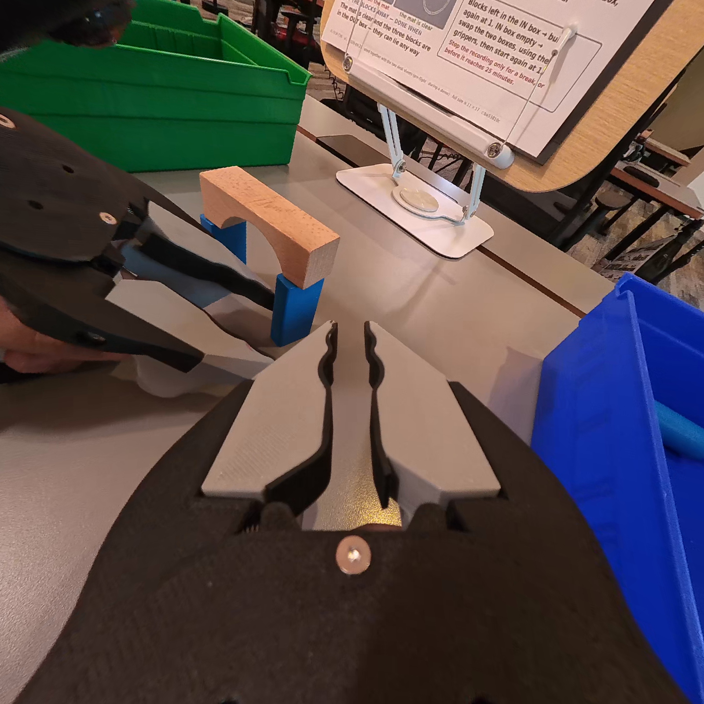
how far point (590, 490) from point (12, 152)
In cm, please. Number only.

28.2

Quick check: how far is point (701, 126) from point (299, 489)? In cm, please. Number only.

677.3

what is distance of point (12, 152) to the camera
In cm, please. Number only.

10.5

Is point (82, 122) more than 50cm from where the picture was taken?

No.

